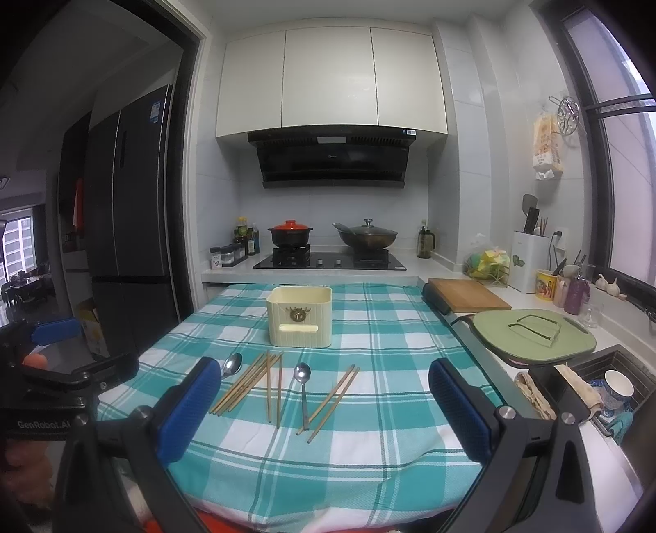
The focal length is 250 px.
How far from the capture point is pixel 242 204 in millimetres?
1598

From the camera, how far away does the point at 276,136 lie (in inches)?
44.36

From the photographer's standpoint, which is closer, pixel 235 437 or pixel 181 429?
pixel 181 429

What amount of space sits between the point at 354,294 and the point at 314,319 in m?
0.430

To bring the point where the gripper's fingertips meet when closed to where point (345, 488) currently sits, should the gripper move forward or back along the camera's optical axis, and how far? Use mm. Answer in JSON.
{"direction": "forward", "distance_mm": 122}

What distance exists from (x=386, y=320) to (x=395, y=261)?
63.2cm

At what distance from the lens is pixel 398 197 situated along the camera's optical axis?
150.9 centimetres

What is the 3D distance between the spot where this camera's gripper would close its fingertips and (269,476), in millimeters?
280

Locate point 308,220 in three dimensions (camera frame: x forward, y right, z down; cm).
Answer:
(160.5, -10.0, -40.9)

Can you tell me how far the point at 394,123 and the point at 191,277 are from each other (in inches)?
49.44

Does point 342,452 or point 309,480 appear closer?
point 309,480

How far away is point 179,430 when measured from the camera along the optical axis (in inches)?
2.79

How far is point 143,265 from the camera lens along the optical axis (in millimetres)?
1104

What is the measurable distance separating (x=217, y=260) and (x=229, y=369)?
0.800 m

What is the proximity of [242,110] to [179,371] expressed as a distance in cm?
128.5

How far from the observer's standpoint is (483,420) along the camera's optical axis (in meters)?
0.066

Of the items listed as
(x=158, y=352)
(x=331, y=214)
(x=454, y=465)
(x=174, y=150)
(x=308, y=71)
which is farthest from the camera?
(x=331, y=214)

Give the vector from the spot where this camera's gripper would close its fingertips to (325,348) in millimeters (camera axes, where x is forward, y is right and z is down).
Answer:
(495, 5, 128)

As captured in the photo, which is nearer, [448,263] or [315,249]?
[448,263]

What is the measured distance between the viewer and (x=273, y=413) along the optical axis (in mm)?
399

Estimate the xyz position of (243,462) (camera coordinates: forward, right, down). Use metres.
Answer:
(0.286, -0.117, 0.260)

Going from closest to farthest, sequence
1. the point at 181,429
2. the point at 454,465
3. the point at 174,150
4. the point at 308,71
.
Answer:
the point at 181,429, the point at 454,465, the point at 174,150, the point at 308,71

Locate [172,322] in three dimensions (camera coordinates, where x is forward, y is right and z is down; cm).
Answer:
(116.4, -80.3, 20.4)

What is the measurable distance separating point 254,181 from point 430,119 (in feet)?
3.810

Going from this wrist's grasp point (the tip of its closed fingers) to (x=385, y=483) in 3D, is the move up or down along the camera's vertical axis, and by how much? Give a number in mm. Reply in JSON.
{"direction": "down", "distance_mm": 225}

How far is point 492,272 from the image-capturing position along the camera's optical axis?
0.917 meters

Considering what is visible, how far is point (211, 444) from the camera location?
1.021ft
